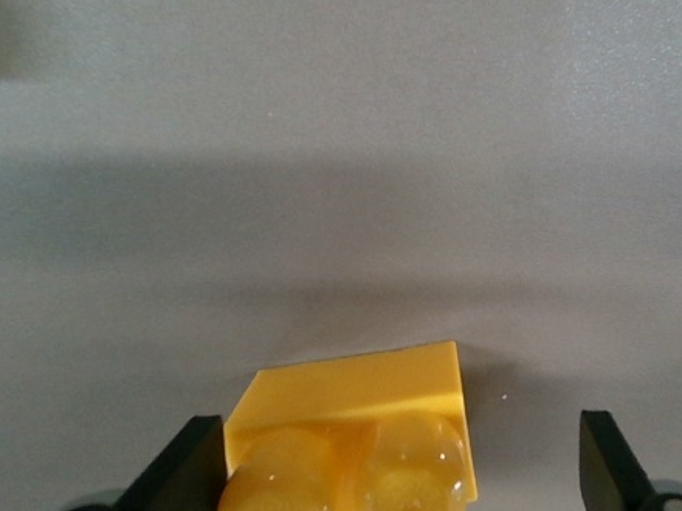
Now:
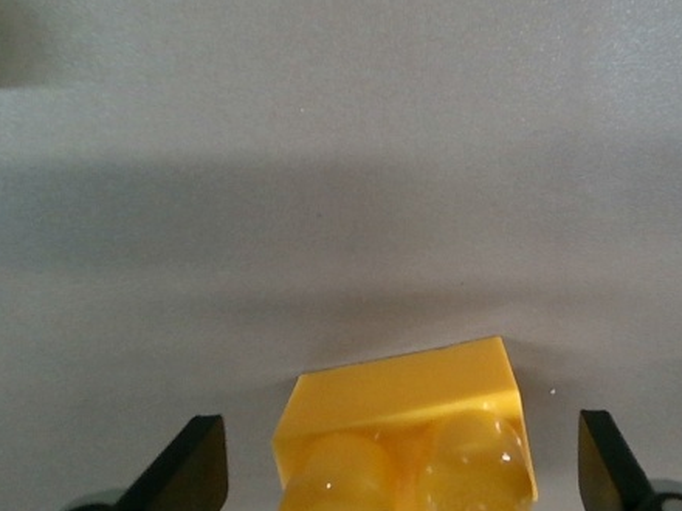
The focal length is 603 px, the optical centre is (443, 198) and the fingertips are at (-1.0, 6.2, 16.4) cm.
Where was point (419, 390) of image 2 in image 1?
[369, 389]
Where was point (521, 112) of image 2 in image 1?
[482, 124]
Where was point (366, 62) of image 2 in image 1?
[334, 71]
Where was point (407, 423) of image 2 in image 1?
[354, 420]
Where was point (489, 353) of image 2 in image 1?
[440, 357]
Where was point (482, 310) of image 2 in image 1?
[440, 315]
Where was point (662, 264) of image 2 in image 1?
[615, 277]
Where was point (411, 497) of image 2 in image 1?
[351, 491]
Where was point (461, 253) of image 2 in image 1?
[419, 258]
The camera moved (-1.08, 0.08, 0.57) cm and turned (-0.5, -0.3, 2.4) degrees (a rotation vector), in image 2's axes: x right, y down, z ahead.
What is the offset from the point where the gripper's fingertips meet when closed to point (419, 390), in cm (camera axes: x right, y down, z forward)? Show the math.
Same point in image 1: (369, 389)
Lens distortion: small
Without the rotation = (369, 389) rotated by (0.5, 0.3, -2.4) degrees = (380, 386)
Disparity in x = 380 - 419 = -39 px
Pixels from centre = 380 - 443 = -63 px
Depth = (focal length * move right - pixels from centre * move ahead) / disparity = (603 * (-1.08) - (-63) * 0.57) / (-39) = (-651.24 - (-35.91)) / (-39) = -615.33 / (-39) = 15.8 cm
Right of the camera = (x - centre x) * depth / focal length = (419 - 443) * 15.8 / 603 = -0.6 cm
Down from the camera = (y - centre y) * depth / focal length = (390 - 198) * 15.8 / 603 = 5.0 cm
Offset = (right, down, depth) - fingertips = (-0.6, 5.0, 15.8) - (-1.0, 6.2, 16.4) = (0.4, -1.2, -0.6) cm
Between the fingers? maybe
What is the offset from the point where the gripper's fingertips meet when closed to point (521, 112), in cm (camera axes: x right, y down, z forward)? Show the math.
Same point in image 1: (482, 124)
Lens distortion: small
Without the rotation = (482, 124) rotated by (0.5, 0.3, -2.4) degrees = (482, 117)
Disparity in x = 482 - 521 = -39 px
Pixels from centre = 482 - 443 = 39 px
Depth = (focal length * move right - pixels from centre * move ahead) / disparity = (603 * (-1.08) - 39 * 0.57) / (-39) = (-651.24 - 22.23) / (-39) = -673.47 / (-39) = 17.3 cm
Right of the camera = (x - centre x) * depth / focal length = (521 - 443) * 17.3 / 603 = 2.2 cm
Down from the camera = (y - centre y) * depth / focal length = (112 - 198) * 17.3 / 603 = -2.5 cm
Offset = (right, down, depth) - fingertips = (2.2, -2.5, 17.3) - (-1.0, 6.2, 16.4) = (3.2, -8.7, 0.9) cm
Between the fingers? no
